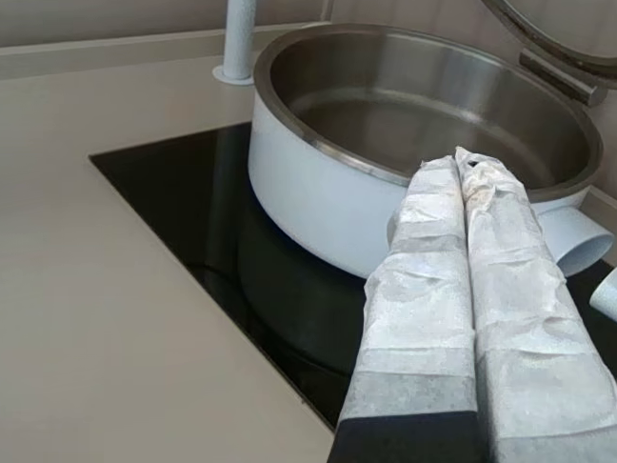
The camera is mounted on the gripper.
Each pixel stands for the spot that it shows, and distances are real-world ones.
| Distance (the point at (x=124, y=76), the point at (x=88, y=248)) | 30.2 cm |
| farther from camera (the point at (x=17, y=401) vs the point at (x=346, y=110)) | the point at (x=346, y=110) |
| the point at (x=48, y=157) to the point at (x=95, y=229) dist | 11.4 cm |
| camera-to-point at (x=95, y=229) distance | 51.3 cm |
| 3D dist the point at (x=604, y=33) to the point at (x=346, y=110) | 29.3 cm |
| the point at (x=48, y=157) range from camera | 58.4 cm |
| the point at (x=88, y=248) camera range | 49.4 cm |
